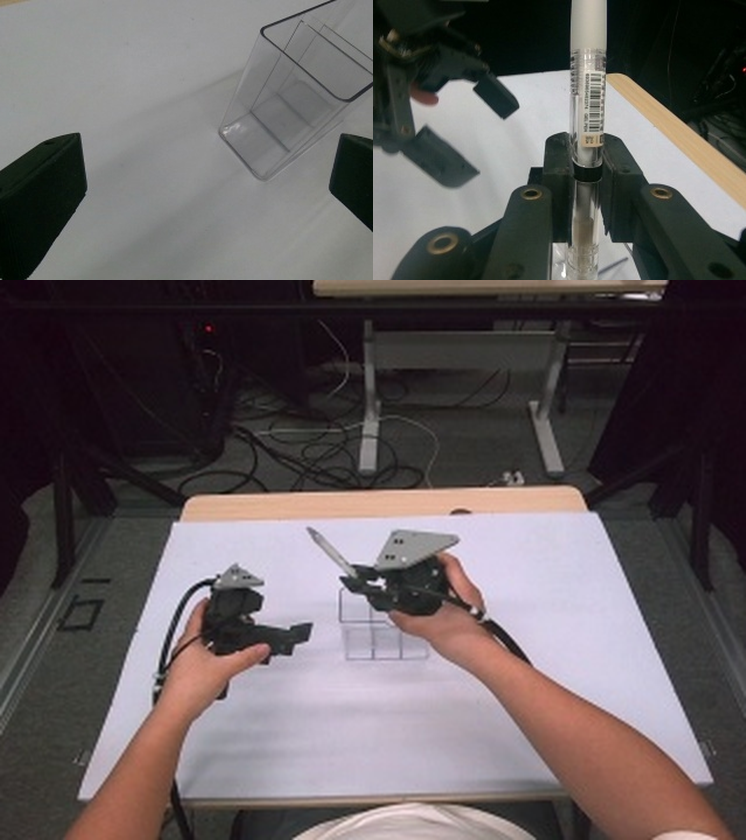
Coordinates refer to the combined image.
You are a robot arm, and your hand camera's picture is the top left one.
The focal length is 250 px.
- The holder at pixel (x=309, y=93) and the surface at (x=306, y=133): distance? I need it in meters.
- 0.028 meters
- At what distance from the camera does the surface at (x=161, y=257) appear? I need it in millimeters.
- 167 millimeters
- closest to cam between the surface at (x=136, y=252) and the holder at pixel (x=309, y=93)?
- the holder at pixel (x=309, y=93)
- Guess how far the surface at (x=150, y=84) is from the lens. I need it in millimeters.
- 240 millimeters
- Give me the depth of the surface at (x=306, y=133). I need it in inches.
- 5.9 inches
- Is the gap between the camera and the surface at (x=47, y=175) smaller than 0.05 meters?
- no
